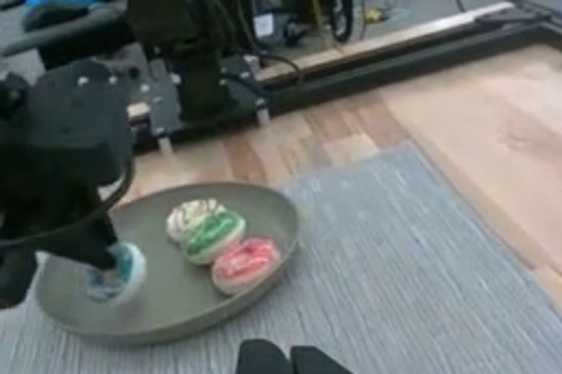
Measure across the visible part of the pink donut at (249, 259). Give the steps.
Physical size ≈ 4.8 cm
Edges: (214, 282), (276, 247)
Size in pixels = sqrt((276 - 214)^2 + (282 - 247)^2) = 71 px
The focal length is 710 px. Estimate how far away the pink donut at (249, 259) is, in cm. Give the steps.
Depth = focal length * physical size / size in pixels = 710 * 4.8 / 71 = 48.0 cm
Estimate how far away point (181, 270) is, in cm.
51.2
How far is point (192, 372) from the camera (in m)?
0.421
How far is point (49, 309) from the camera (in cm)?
48.4
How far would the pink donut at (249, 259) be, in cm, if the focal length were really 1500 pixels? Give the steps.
Depth = focal length * physical size / size in pixels = 1500 * 4.8 / 71 = 101.4 cm
